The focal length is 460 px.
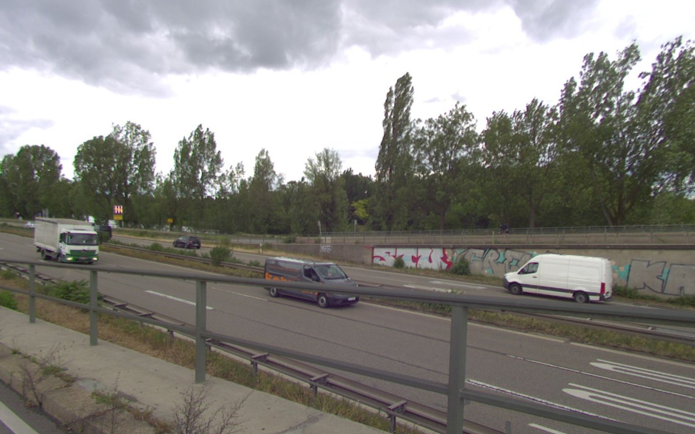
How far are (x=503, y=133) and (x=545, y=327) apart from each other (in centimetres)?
3019

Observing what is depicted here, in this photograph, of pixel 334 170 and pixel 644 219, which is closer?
pixel 644 219

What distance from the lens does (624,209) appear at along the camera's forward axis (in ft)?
141

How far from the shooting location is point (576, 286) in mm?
26001

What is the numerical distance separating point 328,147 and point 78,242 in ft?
118

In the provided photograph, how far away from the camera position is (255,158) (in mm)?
79586

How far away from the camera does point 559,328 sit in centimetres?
1812

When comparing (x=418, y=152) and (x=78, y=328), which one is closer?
(x=78, y=328)

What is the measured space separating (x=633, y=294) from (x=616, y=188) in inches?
884

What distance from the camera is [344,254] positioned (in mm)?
44332

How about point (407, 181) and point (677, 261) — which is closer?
point (677, 261)

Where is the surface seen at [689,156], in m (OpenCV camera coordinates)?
(25.60, -4.44, 35.36)

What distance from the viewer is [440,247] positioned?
37554 mm

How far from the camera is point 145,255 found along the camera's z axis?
39.8 meters

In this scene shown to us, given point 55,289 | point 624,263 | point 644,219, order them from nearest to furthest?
point 55,289, point 624,263, point 644,219

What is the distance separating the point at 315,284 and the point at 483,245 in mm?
17524

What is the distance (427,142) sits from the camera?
151 ft

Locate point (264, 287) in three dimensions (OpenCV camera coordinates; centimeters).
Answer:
(-428, 352, 2371)

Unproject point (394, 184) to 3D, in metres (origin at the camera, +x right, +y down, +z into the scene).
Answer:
(5.62, -3.82, 56.31)

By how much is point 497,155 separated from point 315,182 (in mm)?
25644

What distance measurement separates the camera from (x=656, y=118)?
1831 inches

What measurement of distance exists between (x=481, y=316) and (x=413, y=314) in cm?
296

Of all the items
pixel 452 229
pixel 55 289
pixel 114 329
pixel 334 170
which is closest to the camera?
pixel 114 329
